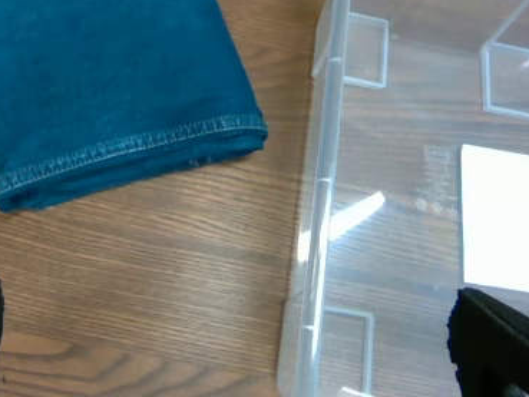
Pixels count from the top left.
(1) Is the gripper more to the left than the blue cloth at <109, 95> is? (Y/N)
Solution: N
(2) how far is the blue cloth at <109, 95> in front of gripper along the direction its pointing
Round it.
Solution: roughly 26 cm
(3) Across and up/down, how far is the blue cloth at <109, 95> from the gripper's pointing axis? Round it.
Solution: left 9 cm, down 5 cm
